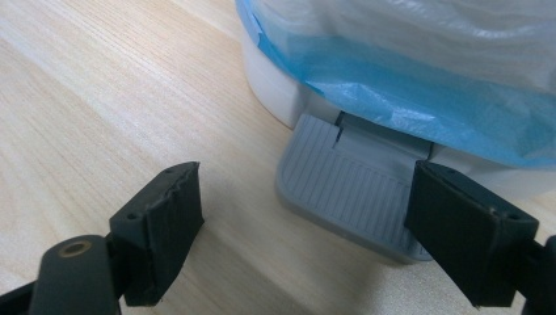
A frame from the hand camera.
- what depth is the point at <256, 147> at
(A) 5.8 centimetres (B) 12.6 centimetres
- (B) 12.6 centimetres
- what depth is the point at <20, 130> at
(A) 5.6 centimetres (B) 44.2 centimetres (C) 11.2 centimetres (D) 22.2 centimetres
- (C) 11.2 centimetres
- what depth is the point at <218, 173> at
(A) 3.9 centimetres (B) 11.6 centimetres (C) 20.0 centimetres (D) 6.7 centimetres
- (B) 11.6 centimetres
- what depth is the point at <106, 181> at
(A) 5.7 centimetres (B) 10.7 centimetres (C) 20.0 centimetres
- (B) 10.7 centimetres
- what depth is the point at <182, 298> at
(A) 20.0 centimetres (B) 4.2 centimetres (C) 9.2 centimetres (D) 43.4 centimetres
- (C) 9.2 centimetres
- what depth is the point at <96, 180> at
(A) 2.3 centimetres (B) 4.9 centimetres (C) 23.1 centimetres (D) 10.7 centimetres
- (D) 10.7 centimetres
